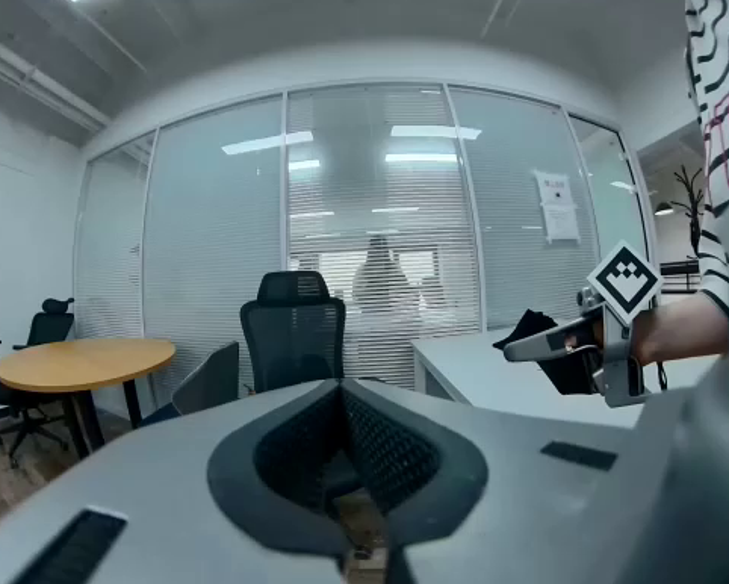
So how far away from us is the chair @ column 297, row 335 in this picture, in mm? approximately 1088 mm
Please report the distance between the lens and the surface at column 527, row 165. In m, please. approximately 1.266 m
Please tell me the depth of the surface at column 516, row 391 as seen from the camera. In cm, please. approximately 54.6 cm
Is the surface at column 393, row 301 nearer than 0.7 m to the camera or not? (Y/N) N
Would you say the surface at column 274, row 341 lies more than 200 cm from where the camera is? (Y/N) N
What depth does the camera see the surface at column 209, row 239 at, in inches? approximately 46.1 in
